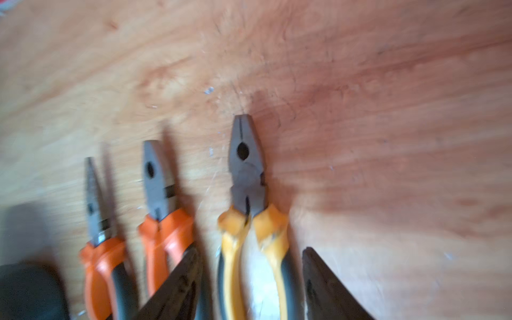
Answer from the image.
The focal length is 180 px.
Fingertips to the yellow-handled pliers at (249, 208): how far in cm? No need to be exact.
3 cm.
